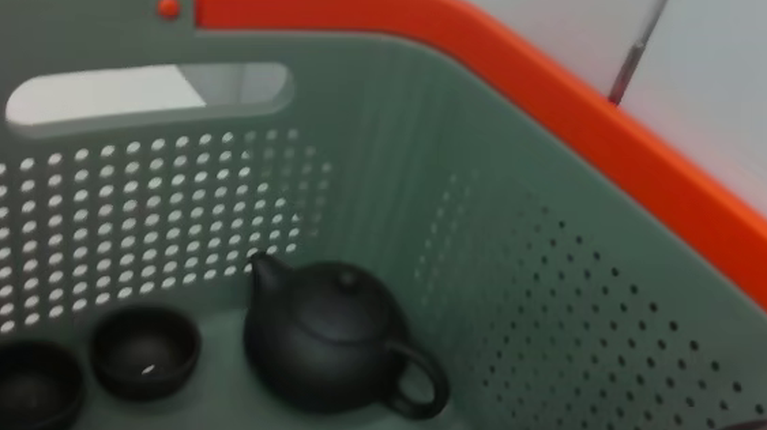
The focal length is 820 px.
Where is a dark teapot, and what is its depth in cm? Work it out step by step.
Pixel: (326, 338)
Endpoints: (342, 411), (354, 266)
Size in pixels = √((354 - 342)² + (411 - 266)²) = 145 px
Actual size ≈ 6.7 cm
Distance from the camera = focal length × actual size / size in pixels = 820 × 6.7 / 145 = 37.9 cm
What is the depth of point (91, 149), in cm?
31.4
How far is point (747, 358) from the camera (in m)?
0.287
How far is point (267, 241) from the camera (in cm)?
39.7
